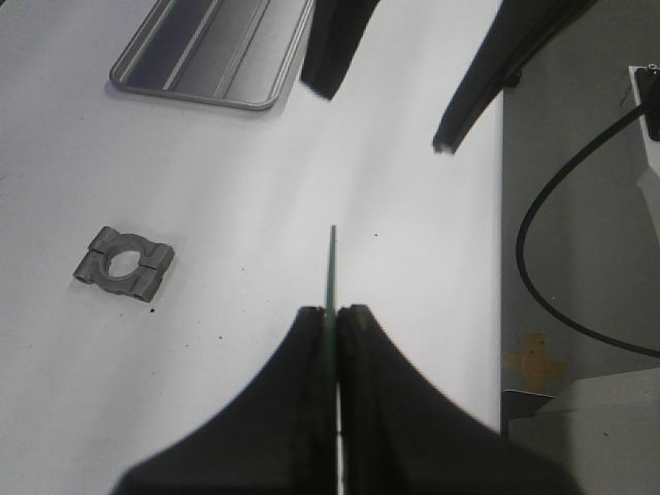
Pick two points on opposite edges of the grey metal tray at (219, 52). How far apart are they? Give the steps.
True size ~ 15.0 cm
Edge pixels: (121, 55), (294, 55)
Size in pixels = 294 - 121 = 173 px
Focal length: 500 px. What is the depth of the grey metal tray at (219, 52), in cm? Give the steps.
Depth = focal length * true size / size in pixels = 500 * 15.0 / 173 = 43.4 cm
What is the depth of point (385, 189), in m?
0.372
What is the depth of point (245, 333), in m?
0.311
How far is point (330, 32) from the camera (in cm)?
15.3
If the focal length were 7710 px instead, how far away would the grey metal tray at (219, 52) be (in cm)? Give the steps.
Depth = focal length * true size / size in pixels = 7710 * 15.0 / 173 = 668.5 cm
